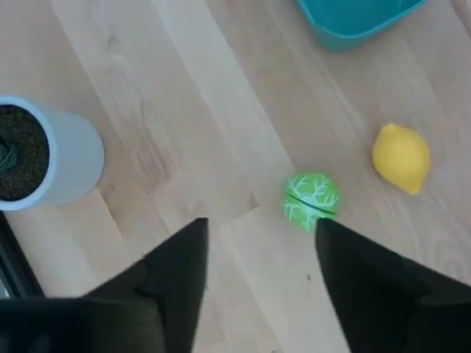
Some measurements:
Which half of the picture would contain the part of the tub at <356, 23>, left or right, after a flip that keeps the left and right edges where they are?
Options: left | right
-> right
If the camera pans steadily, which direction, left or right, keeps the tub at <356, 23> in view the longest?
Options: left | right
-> right
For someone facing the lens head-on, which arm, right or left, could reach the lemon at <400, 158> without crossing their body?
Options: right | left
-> left
